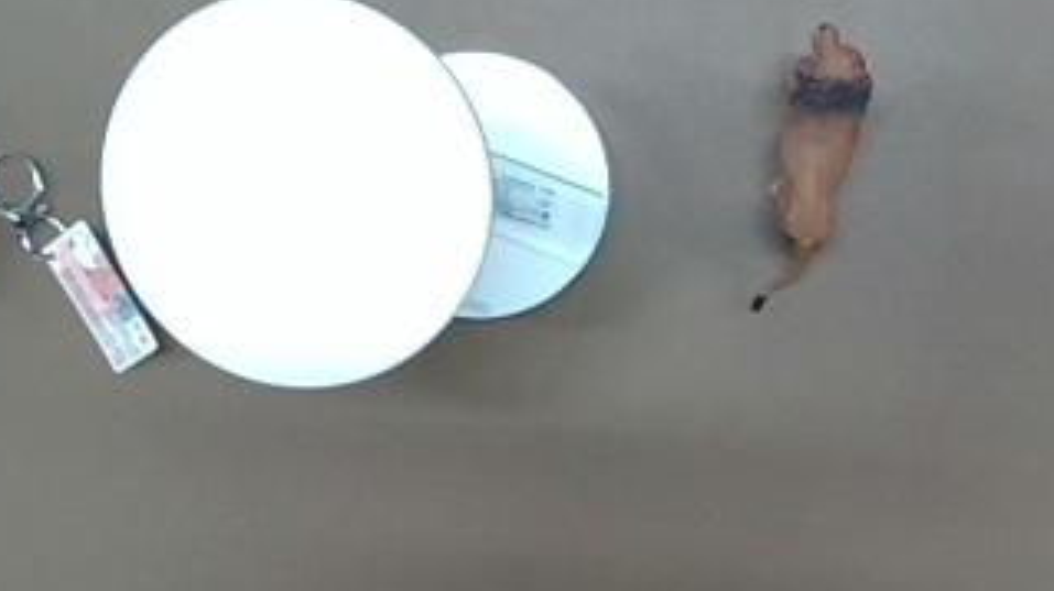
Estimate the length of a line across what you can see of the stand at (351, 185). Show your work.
Real size ≈ 11.0 cm
Edge pixels: (282, 383), (405, 31)
Size in pixels = √((405 - 282)² + (383 - 31)²) = 373 px
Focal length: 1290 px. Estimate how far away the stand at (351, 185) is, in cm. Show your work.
Depth = focal length × real size / size in pixels = 1290 × 11.0 / 373 = 38.0 cm
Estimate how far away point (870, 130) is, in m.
0.588
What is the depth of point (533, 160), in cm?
56.2
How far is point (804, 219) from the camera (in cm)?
55.1
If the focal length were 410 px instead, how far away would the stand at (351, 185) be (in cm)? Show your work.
Depth = focal length × real size / size in pixels = 410 × 11.0 / 373 = 12.1 cm
